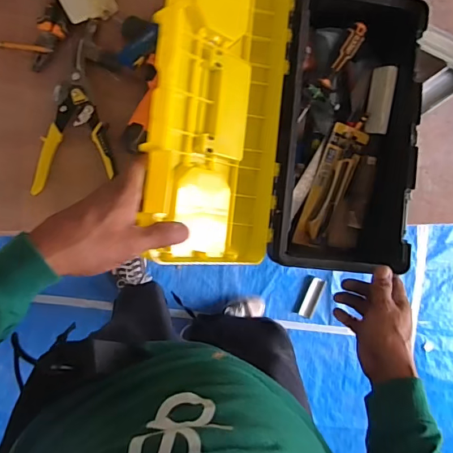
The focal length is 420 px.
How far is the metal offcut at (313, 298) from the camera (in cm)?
146.0
